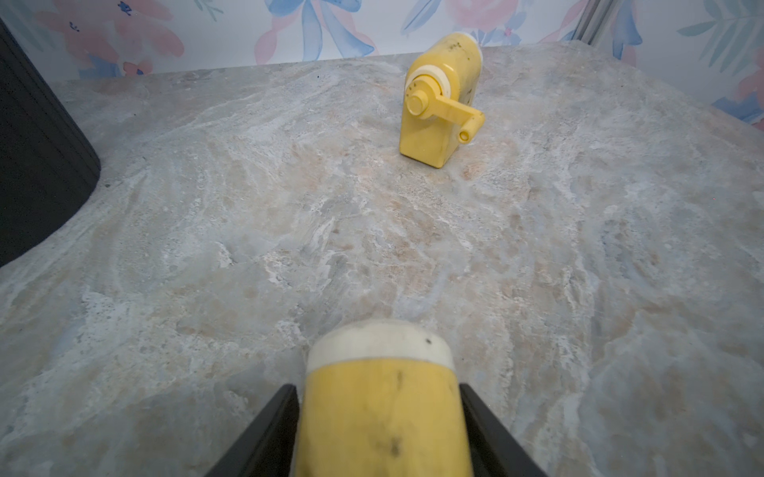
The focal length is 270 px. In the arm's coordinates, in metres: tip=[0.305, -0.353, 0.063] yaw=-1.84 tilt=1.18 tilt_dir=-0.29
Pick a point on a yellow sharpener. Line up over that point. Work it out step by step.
Yellow sharpener: at (441, 123)
Spot straight below the gripper: (376, 393)
Offset right in the image ≈ 0.054 m
Offset up in the image ≈ 0.188 m
Image right, in the arm's axes = (cos(yaw), sin(yaw)) = (cos(-1.84), sin(-1.84)) = (-0.266, -0.964)
Image up, in the arm's axes = (-sin(yaw), cos(yaw)) = (0.964, -0.266)
Move = offset right · image right + offset up · image up = 0.054 · (-0.266, -0.964) + 0.188 · (0.964, -0.266) = (0.167, -0.102) m
Target = tip + move = (0.305, -0.353) + (0.167, -0.102) = (0.472, -0.455) m
Length of the move = √(0.167² + (-0.102)²) = 0.196 m
Already lined up (within 0.02 m)? 0.196 ≥ 0.02, so no
